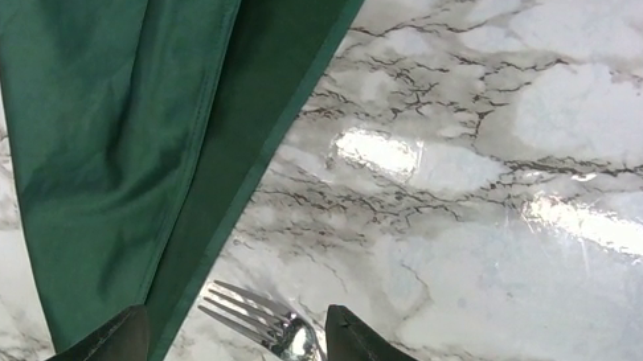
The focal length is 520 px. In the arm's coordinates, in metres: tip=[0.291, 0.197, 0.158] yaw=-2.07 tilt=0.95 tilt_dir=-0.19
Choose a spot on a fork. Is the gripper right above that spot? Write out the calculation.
Fork: at (250, 314)
Going straight down, the gripper lands at: (349, 289)
Error right in the image ≈ -0.058 m
Error up in the image ≈ -0.015 m
Image right, in the arm's axes = (cos(yaw), sin(yaw)) = (cos(-2.07), sin(-2.07)) = (-0.479, -0.878)
Image up, in the arm's axes = (-sin(yaw), cos(yaw)) = (0.878, -0.479)
Move = error right × image right + error up × image up = -0.058 × (-0.479, -0.878) + (-0.015) × (0.878, -0.479) = (0.015, 0.058) m
Goal = tip + move = (0.291, 0.197) + (0.015, 0.058) = (0.306, 0.255) m
Distance to move = √(0.015² + 0.058²) = 0.060 m
Lined up (within 0.02 m)? 0.060 ≥ 0.02, so no
